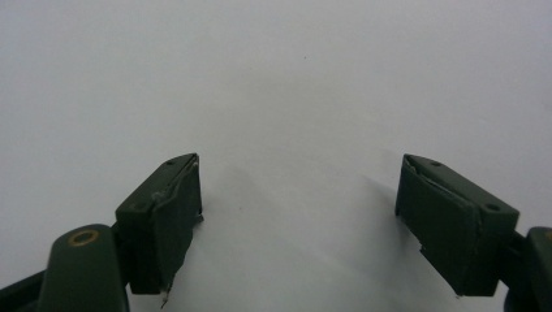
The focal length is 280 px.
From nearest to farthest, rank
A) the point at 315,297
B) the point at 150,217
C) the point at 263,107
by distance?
the point at 150,217, the point at 315,297, the point at 263,107

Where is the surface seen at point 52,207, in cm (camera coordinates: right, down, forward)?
(-8.6, 2.0, 10.8)

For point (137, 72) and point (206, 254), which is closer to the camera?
point (206, 254)

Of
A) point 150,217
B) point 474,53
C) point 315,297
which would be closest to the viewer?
point 150,217

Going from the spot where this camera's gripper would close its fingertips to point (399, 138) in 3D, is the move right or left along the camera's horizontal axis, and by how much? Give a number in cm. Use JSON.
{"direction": "right", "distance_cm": 4.7}

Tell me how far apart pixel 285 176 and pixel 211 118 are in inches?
1.72

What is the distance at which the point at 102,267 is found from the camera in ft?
0.176

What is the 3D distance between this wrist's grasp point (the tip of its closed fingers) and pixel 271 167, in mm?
12

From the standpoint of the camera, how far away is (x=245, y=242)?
10.4 cm

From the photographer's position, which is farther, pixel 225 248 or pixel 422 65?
pixel 422 65

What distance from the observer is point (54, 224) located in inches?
4.13

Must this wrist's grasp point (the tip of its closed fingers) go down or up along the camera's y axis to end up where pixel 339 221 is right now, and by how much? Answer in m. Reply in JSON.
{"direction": "down", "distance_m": 0.019}

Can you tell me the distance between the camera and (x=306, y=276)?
99 millimetres

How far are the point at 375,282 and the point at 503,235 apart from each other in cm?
4.9

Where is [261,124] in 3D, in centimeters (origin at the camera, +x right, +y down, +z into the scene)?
(-0.7, -1.4, 12.9)

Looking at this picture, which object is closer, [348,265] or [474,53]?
[348,265]

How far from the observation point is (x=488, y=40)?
164mm

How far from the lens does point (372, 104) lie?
0.449ft

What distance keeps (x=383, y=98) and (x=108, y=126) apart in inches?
5.10

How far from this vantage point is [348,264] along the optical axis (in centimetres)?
10.2

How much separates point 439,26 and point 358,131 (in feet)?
0.320

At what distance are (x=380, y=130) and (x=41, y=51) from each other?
0.178 metres

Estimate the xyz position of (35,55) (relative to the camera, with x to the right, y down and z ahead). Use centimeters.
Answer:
(-12.5, -5.2, 14.6)

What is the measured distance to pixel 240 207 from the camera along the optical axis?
110 mm

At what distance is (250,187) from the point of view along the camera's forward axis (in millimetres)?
114

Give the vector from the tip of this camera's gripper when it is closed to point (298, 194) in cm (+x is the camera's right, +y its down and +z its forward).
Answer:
(0.0, 0.9, 0.1)

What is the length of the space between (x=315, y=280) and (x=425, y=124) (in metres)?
0.088
